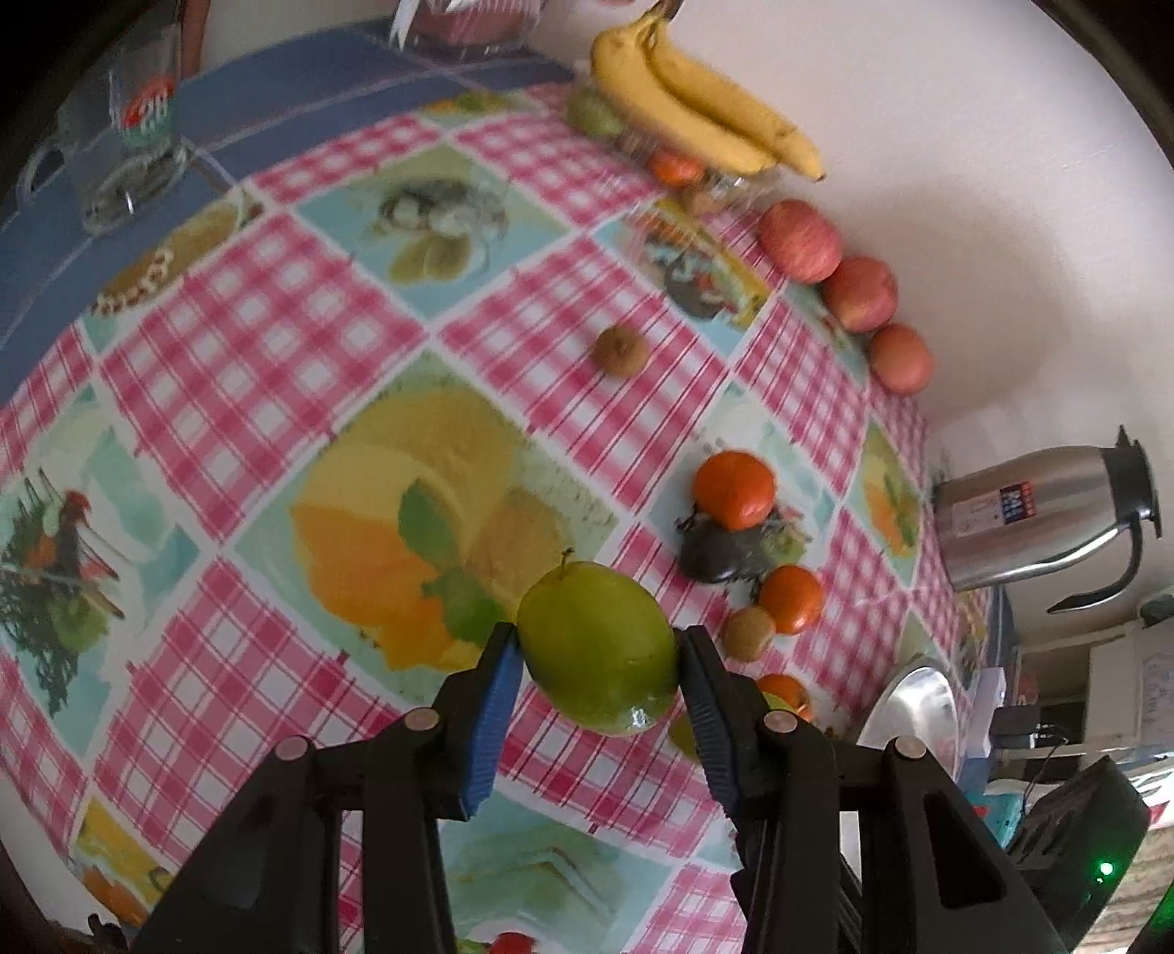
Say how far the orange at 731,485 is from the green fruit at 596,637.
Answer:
around 11.7cm
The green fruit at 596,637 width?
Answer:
around 3.7cm
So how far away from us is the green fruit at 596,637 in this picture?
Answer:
around 10.5cm
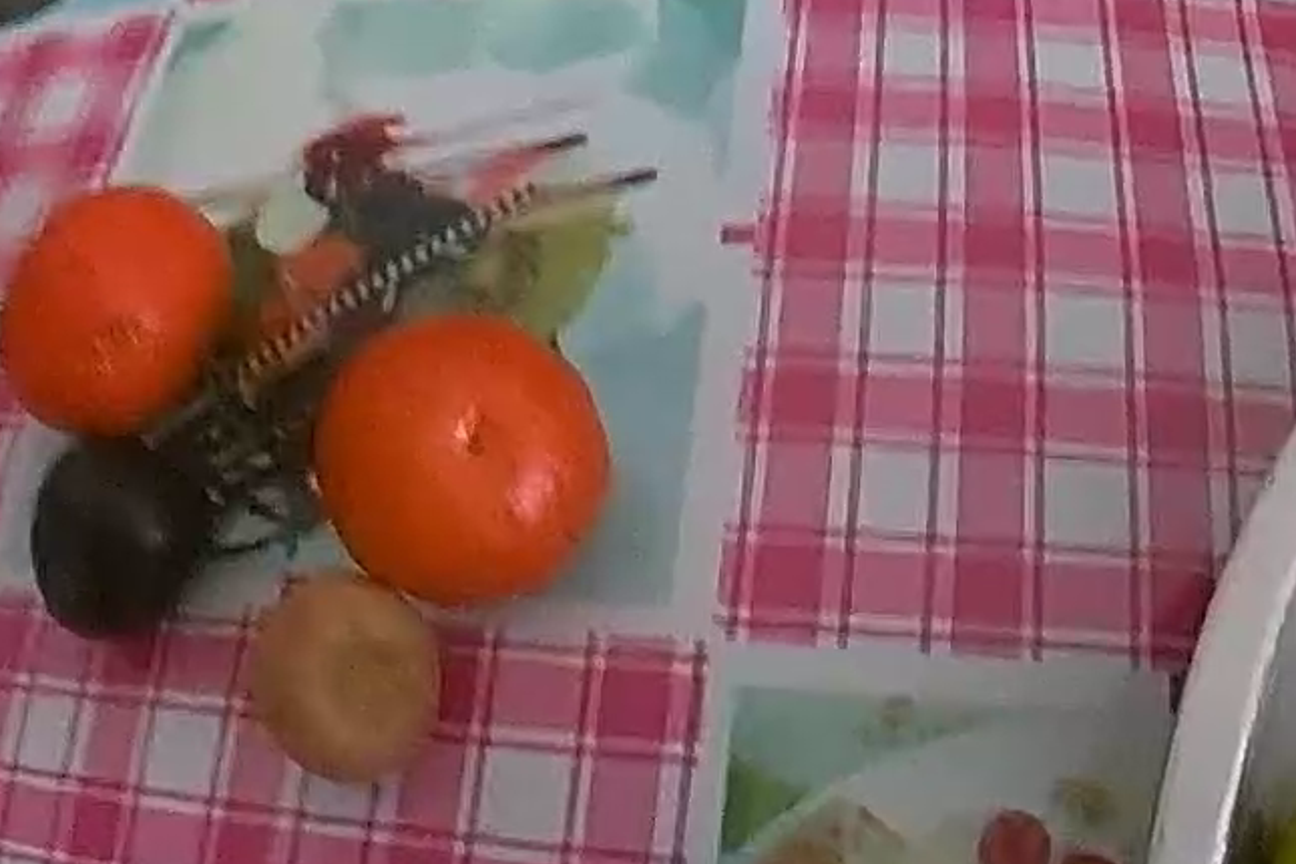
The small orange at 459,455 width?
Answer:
around 3.6cm
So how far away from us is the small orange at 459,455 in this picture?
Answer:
around 14.1cm
